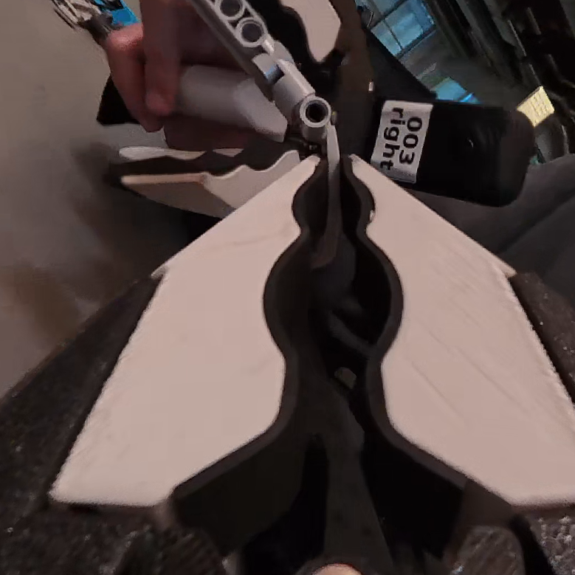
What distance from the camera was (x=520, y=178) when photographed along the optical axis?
25.4cm

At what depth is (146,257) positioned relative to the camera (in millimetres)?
319

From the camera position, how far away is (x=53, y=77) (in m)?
0.36

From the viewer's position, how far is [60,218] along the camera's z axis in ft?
0.89

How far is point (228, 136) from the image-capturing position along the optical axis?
0.881ft

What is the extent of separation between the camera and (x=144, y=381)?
0.08 meters

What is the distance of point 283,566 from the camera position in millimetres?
222

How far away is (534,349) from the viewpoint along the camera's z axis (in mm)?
80

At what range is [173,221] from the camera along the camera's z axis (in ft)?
1.25
